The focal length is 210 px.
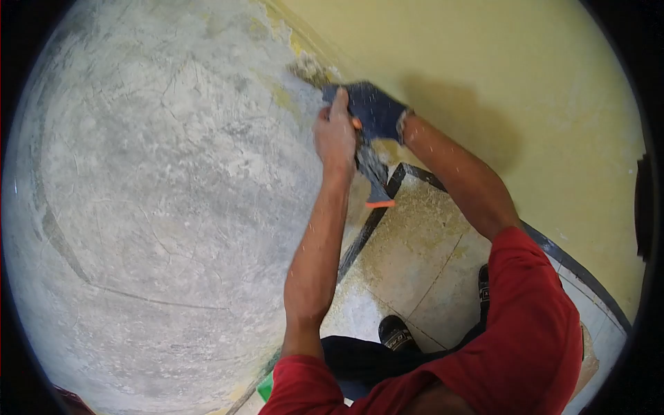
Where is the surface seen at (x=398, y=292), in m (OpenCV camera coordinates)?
(0.240, 0.287, 0.652)

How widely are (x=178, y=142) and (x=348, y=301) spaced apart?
0.73 metres

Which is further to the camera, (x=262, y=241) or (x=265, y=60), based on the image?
(x=262, y=241)

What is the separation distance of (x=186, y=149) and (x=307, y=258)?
250mm

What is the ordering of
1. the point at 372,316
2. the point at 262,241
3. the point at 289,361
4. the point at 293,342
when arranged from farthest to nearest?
the point at 372,316
the point at 262,241
the point at 293,342
the point at 289,361

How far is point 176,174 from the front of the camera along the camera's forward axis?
0.888 ft

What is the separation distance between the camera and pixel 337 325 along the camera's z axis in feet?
2.41

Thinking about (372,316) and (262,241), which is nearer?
(262,241)

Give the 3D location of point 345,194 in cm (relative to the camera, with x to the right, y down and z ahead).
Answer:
(2.3, -1.9, 28.8)

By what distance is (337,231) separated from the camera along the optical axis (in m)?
0.29

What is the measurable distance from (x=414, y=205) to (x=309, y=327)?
0.58 m

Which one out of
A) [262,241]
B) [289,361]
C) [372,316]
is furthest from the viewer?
[372,316]

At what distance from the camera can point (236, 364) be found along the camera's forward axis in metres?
0.60

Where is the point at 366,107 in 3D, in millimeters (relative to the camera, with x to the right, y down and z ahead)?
(53, -138, 264)

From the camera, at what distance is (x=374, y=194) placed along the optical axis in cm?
38.3

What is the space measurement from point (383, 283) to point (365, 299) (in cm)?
8.7

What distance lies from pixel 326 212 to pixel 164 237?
29.1 centimetres

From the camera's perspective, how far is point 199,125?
26.3cm

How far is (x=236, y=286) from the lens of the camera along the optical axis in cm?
45.2

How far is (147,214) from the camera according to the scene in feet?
0.84

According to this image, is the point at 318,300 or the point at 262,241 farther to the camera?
the point at 262,241

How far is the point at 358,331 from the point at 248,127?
731mm

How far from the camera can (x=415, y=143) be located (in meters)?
0.27
